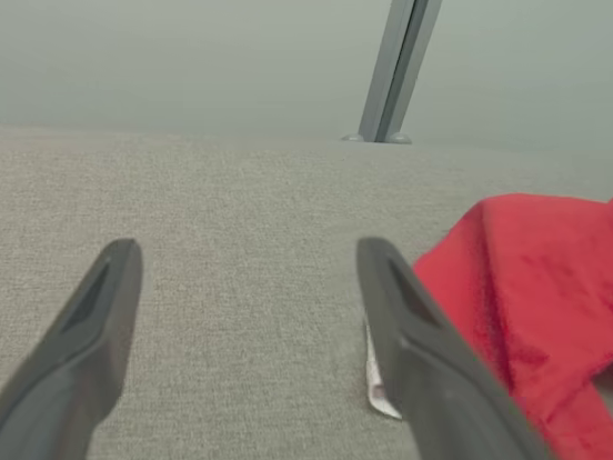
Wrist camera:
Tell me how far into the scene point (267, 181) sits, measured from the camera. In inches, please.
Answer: approximately 13.8 in
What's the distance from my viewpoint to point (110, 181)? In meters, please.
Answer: approximately 0.322 m
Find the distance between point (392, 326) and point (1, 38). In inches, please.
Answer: approximately 26.0 in
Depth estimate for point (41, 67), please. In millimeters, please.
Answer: approximately 615 mm
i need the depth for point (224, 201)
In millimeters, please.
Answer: approximately 318 mm
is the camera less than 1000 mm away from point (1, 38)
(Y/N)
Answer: Y
